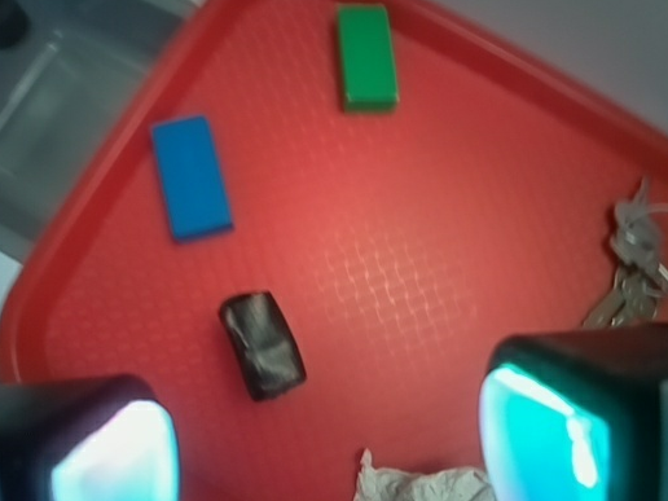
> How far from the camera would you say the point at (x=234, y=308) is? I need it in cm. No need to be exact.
16 centimetres.
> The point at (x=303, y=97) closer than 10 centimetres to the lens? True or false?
False.
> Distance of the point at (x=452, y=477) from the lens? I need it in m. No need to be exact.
0.18 metres.
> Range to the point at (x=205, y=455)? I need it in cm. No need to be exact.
19 centimetres.
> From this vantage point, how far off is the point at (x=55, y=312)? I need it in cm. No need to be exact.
20 centimetres.
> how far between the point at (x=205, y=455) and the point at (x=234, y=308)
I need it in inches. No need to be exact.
3 inches.
